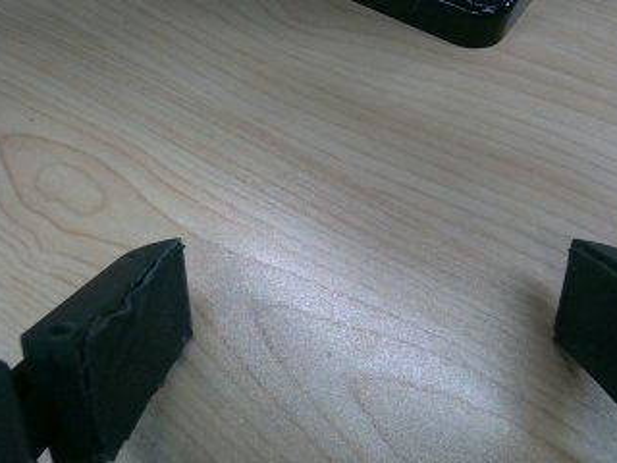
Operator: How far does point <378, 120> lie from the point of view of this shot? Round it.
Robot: Its depth is about 5 inches.
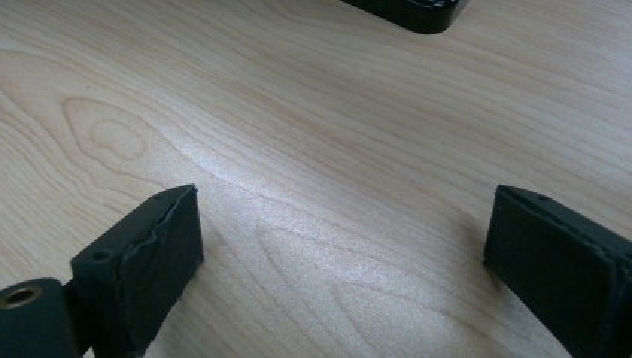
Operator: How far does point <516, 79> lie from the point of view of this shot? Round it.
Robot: Its depth is about 5 inches.
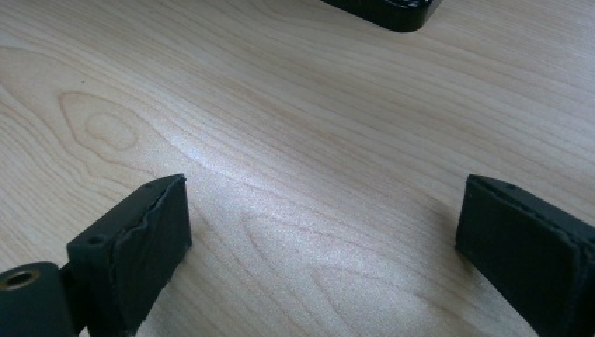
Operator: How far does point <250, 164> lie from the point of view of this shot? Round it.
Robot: Its depth is about 4 inches.
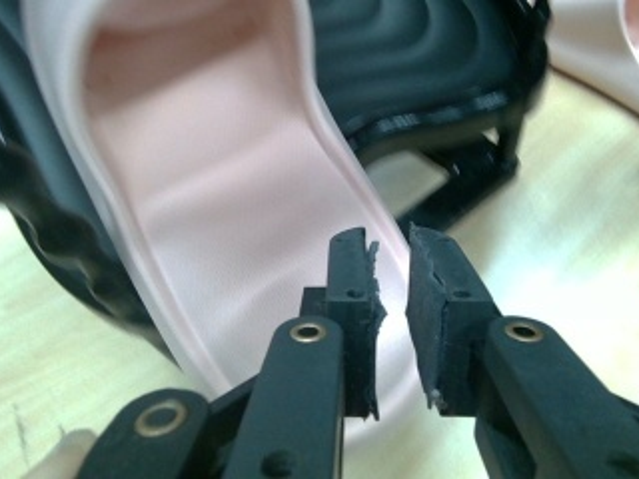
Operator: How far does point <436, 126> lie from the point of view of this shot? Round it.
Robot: Its depth is about 9 inches.
